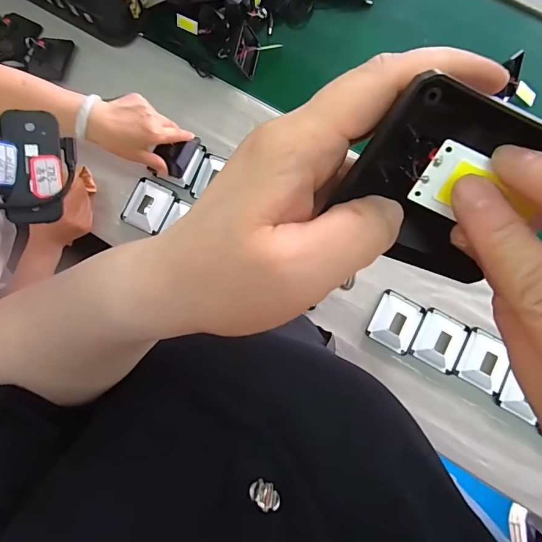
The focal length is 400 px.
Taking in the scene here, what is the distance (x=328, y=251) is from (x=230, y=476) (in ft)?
0.463

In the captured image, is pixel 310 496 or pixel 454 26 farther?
pixel 454 26

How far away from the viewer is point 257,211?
0.389ft

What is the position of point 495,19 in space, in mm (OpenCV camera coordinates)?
(411, -465, 692)

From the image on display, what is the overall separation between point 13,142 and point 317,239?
0.342 meters

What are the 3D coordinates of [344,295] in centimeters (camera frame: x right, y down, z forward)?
(11.0, 3.0, 64.3)

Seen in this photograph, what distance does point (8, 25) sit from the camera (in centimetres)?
63.7

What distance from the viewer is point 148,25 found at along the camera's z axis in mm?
665

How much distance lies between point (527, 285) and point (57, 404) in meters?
0.231

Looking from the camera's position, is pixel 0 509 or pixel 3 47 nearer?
pixel 0 509

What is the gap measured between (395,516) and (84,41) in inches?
31.42

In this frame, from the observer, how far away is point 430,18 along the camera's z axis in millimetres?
704

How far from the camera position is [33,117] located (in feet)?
1.099

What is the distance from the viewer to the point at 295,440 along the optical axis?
228mm

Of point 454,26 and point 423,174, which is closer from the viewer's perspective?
point 423,174

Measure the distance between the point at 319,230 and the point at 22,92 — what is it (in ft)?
1.852

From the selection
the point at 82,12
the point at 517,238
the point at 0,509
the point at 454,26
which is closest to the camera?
the point at 517,238

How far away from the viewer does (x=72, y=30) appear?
65.1 cm

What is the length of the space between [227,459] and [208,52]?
2.283 ft

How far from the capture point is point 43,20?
0.668 m

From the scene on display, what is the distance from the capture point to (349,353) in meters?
0.641

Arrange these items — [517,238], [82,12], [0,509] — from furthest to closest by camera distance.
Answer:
1. [82,12]
2. [0,509]
3. [517,238]

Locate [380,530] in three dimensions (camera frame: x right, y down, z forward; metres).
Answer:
(0.048, 0.114, 0.207)
